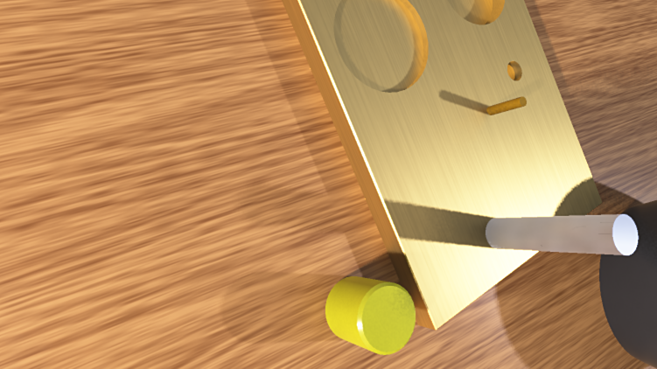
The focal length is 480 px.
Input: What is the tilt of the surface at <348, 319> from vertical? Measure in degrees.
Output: Approximately 0°.
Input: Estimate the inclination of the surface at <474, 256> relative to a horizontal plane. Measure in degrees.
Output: Approximately 0°.
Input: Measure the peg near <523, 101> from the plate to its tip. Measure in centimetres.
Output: Approximately 2 centimeters.
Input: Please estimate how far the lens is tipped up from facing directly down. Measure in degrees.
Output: Approximately 28°.
